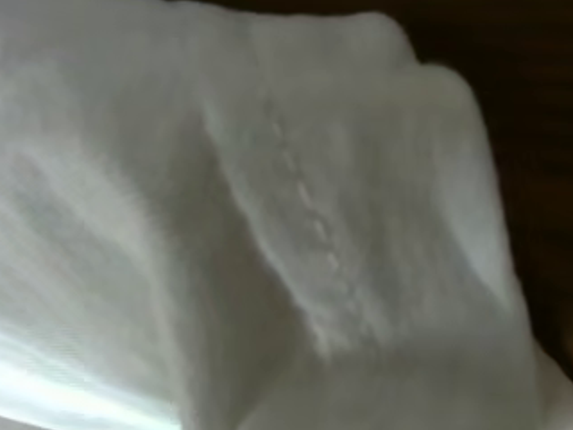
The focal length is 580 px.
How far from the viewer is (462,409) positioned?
7.1 cm

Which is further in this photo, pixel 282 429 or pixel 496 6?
pixel 282 429

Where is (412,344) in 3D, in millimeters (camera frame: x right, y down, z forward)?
(16, 16, 71)

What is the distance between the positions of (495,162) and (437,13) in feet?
0.054

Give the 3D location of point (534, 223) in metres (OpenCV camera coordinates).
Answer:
(0.027, 0.001, 0.062)

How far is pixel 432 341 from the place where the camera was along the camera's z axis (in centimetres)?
7.1

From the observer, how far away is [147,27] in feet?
0.250

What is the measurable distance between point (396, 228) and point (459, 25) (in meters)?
0.023

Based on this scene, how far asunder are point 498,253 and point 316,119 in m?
0.026

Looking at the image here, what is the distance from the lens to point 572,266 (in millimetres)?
62

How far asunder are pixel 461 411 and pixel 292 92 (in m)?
0.044

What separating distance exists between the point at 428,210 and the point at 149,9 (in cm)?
4.4

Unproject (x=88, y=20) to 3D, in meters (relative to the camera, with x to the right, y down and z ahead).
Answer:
(-0.027, -0.026, 0.081)

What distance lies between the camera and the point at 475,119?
6.0 centimetres

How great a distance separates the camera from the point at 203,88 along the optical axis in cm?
7.3

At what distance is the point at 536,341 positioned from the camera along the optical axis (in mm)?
69

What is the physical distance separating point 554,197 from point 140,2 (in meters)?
0.056

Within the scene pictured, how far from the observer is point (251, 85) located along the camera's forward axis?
7.0 centimetres

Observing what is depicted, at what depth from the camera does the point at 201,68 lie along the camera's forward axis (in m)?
0.073
